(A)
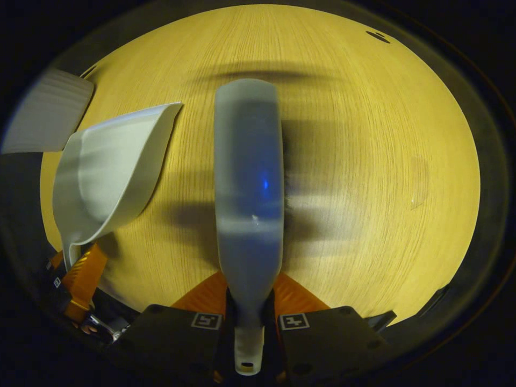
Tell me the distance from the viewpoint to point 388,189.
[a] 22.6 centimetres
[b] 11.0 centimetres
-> [b]
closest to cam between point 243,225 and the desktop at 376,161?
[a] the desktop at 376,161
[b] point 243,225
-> [b]
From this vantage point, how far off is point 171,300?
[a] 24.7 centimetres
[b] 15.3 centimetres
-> [b]
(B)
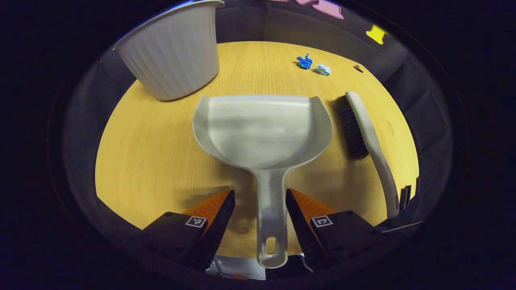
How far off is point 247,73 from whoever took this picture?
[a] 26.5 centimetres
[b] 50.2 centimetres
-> [a]
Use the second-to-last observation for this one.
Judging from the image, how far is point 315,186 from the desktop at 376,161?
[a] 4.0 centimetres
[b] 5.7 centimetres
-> [b]
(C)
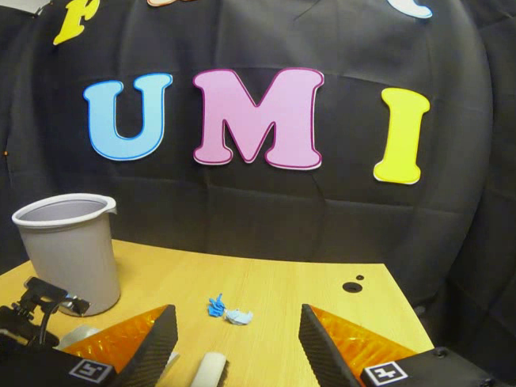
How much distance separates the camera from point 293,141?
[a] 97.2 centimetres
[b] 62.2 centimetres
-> [b]
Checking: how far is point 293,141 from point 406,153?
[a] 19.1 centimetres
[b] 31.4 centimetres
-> [b]
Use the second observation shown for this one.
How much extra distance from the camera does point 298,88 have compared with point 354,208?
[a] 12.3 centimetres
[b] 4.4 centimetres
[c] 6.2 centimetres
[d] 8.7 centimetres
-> [d]
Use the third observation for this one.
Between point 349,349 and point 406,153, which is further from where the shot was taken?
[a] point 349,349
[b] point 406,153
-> [b]
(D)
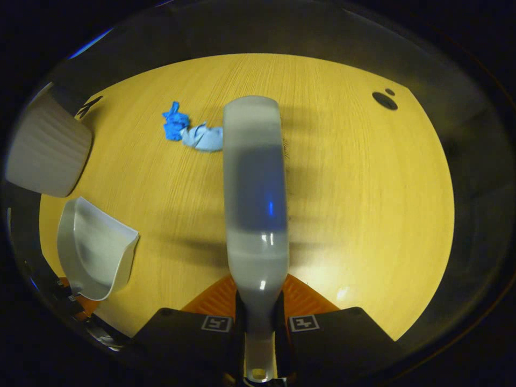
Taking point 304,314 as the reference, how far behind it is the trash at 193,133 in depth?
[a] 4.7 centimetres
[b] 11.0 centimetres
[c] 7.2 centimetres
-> [b]
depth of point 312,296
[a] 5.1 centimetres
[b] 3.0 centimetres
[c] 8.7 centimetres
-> [c]
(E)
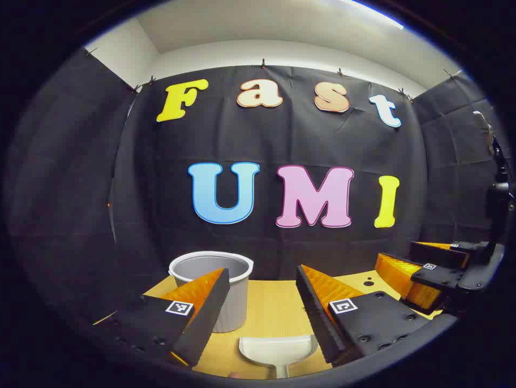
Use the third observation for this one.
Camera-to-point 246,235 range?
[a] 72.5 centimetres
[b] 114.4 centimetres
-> [a]
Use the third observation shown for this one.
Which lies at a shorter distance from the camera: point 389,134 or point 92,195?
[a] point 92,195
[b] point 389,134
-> [a]
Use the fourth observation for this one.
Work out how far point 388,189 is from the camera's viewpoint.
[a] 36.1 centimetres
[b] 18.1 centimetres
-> [b]
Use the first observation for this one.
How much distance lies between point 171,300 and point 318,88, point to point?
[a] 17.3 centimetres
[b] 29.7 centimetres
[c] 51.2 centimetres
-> [b]
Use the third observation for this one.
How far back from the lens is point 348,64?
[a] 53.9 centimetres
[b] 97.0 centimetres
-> [a]
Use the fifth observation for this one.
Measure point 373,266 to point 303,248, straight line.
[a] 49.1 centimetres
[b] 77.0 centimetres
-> [a]
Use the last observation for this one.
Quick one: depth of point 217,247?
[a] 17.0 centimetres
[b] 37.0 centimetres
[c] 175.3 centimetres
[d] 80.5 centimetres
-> [d]
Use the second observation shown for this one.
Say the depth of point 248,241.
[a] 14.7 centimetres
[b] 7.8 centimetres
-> [a]
